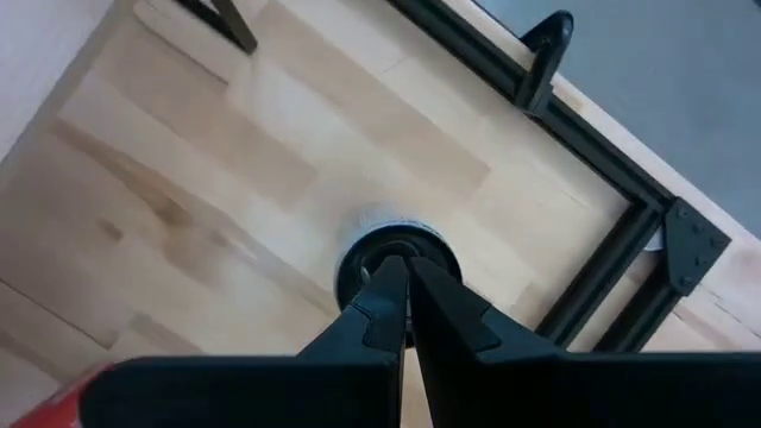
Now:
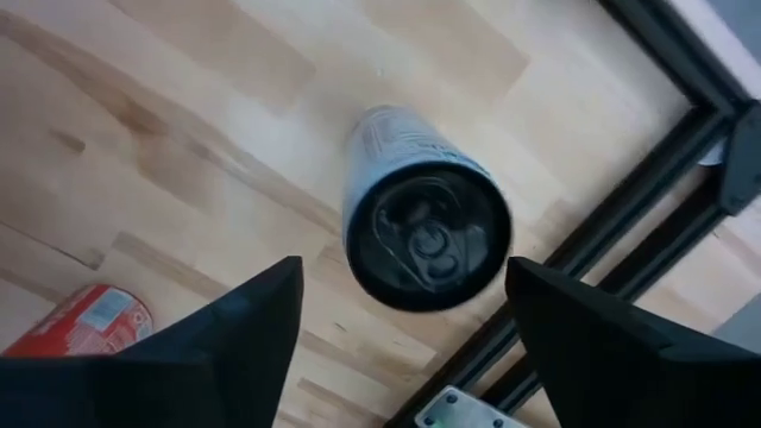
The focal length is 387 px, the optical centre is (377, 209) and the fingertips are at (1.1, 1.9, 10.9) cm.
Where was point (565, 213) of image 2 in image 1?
[540, 295]
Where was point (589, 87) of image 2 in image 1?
[542, 188]
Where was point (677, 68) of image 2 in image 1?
[608, 173]
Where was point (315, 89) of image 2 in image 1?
[317, 190]
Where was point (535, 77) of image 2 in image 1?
[498, 181]
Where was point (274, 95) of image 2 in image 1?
[283, 195]
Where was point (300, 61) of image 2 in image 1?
[306, 168]
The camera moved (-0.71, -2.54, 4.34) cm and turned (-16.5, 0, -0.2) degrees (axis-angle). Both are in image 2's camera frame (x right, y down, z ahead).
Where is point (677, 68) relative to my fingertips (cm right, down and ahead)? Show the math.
In image 1: (608, 173)
Lens distortion: small
Without the rotation = (608, 173) rotated by (16.5, 0, 0.2) degrees = (625, 55)
Disparity in x = 625 - 677 = -52 px
Pixels from centre = 625 - 377 = 248 px
Depth = (focal length · move right - pixels from centre · move ahead) / disparity = (387 · (-0.71) - 248 · 4.34) / (-52) = (-274.77 - 1076.32) / (-52) = -1351.09 / (-52) = 26.0 cm
Right of the camera ≈ 20.4 cm
Down from the camera ≈ -9.6 cm
Offset = (right, down, depth) - fingertips = (20.4, -9.6, 26.0) - (1.1, 1.9, 10.9) = (19.3, -11.5, 15.1) cm
Between the fingers? no
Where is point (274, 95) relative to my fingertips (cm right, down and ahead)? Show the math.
In image 1: (283, 195)
Lens distortion: small
Without the rotation = (283, 195) rotated by (16.5, 0, 0.2) degrees = (278, 79)
Disparity in y = 79 - 95 = -16 px
Pixels from centre = 79 - 209 = -130 px
Depth = (focal length · move down - pixels from centre · move ahead) / disparity = (387 · (-2.54) - (-130) · 4.34) / (-16) = (-982.98 - (-564.2)) / (-16) = -418.78 / (-16) = 26.2 cm
Right of the camera = (x - centre x) · depth / focal length = (274 - 377) · 26.2 / 387 = -7.0 cm
Down from the camera = (y - centre y) · depth / focal length = (95 - 209) · 26.2 / 387 = -7.7 cm
Offset = (right, down, depth) - fingertips = (-7.0, -7.7, 26.2) - (1.1, 1.9, 10.9) = (-8.1, -9.6, 15.3) cm
Between the fingers? no
